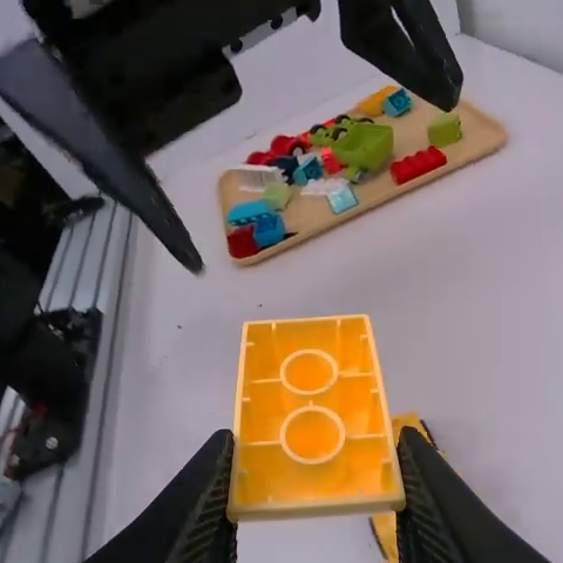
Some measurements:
Input: To pick up the block at (289, 466), how wide is it across?
(A) 21 cm
(B) 11 cm
(C) 6 cm
(D) 3 cm
Output: (D) 3 cm
Input: Can you tell how far the block at (289, 466) is from the camera?
(A) 18 cm
(B) 9 cm
Output: (B) 9 cm
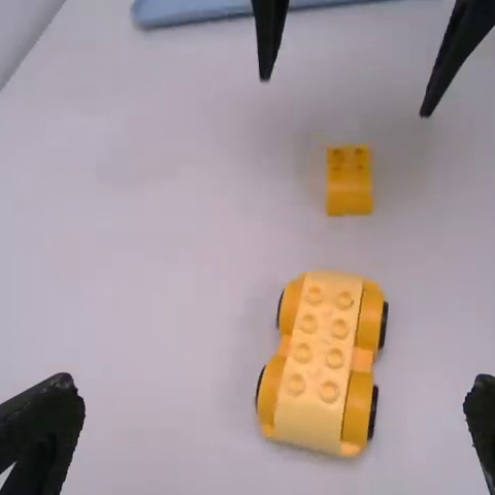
Input: To pick up the yellow plastic toy car, how wide is it across?
(A) 37 cm
(B) 5 cm
(C) 10 cm
(D) 19 cm
Output: (B) 5 cm
Input: Can you tell how far the yellow plastic toy car is from the camera?
(A) 12 cm
(B) 19 cm
Output: (B) 19 cm
